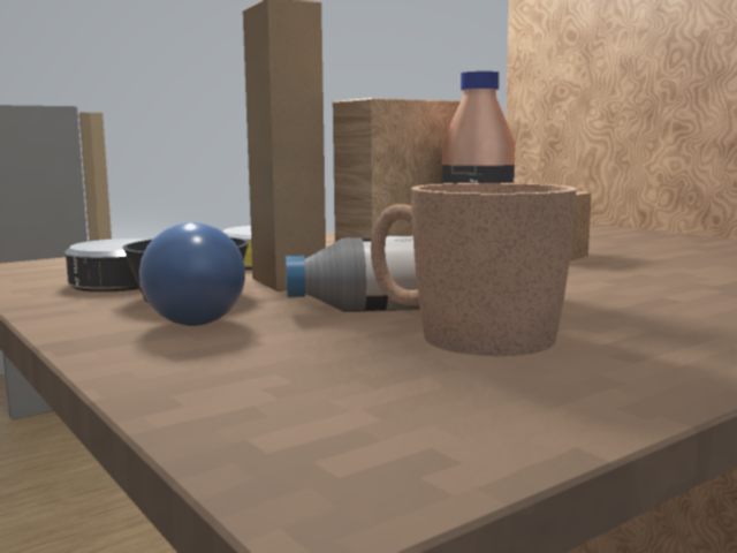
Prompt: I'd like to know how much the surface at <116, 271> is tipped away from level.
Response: Roughly 90 deg

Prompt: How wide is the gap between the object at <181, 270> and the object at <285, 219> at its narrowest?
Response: Roughly 81 mm

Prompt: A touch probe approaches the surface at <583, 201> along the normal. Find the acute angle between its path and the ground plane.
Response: Roughly 0 deg

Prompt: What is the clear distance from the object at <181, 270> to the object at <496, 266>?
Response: Roughly 88 mm

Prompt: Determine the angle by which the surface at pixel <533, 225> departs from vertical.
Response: Roughly 2 deg

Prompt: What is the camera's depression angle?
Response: Roughly 11 deg

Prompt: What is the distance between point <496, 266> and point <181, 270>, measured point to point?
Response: Roughly 199 mm

